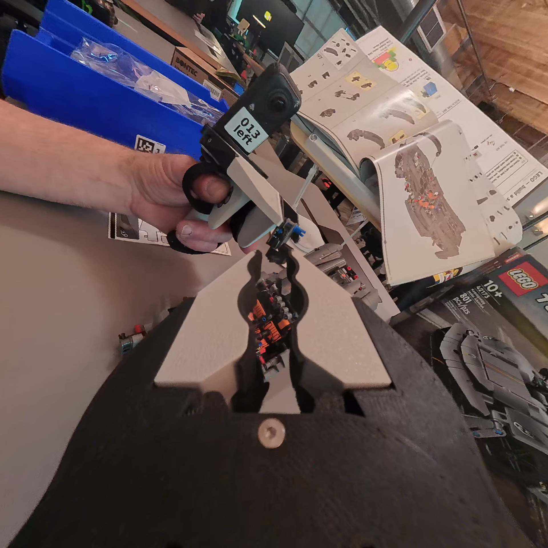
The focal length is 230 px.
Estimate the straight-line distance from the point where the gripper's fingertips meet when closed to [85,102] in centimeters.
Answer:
34.8

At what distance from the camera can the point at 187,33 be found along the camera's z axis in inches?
56.49

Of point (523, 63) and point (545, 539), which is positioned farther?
point (523, 63)

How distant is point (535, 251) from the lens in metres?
4.31

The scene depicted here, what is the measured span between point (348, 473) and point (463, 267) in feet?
1.50

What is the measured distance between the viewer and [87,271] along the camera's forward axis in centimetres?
23.3

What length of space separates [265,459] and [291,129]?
1.627 feet

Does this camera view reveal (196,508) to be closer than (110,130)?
Yes

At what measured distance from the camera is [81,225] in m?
0.26

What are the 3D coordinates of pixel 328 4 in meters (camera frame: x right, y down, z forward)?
(1.179, -5.790, 4.933)

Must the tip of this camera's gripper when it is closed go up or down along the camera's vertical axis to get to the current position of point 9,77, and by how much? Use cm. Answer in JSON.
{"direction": "up", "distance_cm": 20.7}

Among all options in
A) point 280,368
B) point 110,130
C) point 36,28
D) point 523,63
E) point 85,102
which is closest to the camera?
point 280,368

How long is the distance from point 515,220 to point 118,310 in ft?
1.99

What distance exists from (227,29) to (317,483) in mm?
5906

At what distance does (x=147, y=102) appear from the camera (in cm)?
31.0

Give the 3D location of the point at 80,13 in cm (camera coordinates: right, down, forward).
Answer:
(-30.2, -40.8, 36.0)

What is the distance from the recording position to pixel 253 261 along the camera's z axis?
0.12m

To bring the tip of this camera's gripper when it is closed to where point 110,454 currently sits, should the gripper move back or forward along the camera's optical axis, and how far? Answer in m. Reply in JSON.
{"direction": "back", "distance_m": 0.103}

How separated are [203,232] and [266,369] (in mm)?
155

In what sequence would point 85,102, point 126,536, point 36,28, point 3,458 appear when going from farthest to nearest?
1. point 36,28
2. point 85,102
3. point 3,458
4. point 126,536

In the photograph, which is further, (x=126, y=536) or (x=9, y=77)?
(x=9, y=77)

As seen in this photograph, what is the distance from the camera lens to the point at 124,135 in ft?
1.12

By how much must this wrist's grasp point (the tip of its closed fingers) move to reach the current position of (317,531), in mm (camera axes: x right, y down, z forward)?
(7, 57, -115)

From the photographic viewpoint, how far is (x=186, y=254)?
31.9cm

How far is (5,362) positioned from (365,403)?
0.24 meters

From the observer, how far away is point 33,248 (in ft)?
0.72

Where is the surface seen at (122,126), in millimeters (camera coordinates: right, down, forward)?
(-217, -212, 329)
